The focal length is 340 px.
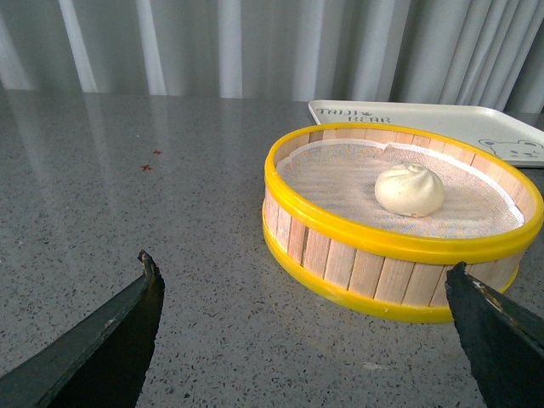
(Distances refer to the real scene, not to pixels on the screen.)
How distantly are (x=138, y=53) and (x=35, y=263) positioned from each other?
1.773 feet

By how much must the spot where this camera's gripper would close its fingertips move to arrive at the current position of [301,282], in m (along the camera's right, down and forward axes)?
(0.014, 0.034, 0.155)

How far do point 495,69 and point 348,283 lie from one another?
2.306 feet

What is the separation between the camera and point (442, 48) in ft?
2.153

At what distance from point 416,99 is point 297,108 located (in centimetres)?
27.3

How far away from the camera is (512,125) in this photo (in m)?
0.643

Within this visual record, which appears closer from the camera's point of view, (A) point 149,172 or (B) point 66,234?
(B) point 66,234

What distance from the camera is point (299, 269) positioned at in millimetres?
253

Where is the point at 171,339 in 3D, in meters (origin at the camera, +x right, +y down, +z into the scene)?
(-0.063, 0.082, 0.211)

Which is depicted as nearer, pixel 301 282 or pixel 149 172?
pixel 301 282

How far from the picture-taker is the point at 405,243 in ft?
0.658

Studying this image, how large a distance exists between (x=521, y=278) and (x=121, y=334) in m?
0.312

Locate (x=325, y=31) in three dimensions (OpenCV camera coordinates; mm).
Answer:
(101, -336, 636)

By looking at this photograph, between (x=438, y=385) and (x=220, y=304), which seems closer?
(x=438, y=385)

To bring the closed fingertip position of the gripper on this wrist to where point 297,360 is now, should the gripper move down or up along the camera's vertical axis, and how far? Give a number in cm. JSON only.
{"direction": "down", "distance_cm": 7.0}

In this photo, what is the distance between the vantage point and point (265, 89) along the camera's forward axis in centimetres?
72.0

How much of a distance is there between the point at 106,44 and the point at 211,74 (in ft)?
0.678

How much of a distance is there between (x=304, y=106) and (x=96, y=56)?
41.9cm

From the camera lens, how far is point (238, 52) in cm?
65.4

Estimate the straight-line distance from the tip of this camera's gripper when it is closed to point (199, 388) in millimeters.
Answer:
124

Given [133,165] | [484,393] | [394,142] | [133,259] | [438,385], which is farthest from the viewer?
[133,165]

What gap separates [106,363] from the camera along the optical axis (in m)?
0.071

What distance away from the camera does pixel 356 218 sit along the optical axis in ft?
0.941

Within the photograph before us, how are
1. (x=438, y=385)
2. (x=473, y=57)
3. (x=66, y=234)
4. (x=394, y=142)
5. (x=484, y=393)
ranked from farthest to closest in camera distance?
1. (x=473, y=57)
2. (x=394, y=142)
3. (x=66, y=234)
4. (x=438, y=385)
5. (x=484, y=393)

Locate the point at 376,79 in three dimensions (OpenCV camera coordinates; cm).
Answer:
(21.6, -26.6, 69.2)

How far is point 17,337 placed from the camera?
0.684ft

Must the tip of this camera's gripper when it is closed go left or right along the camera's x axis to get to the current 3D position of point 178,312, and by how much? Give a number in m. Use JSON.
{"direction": "left", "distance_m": 0.072}
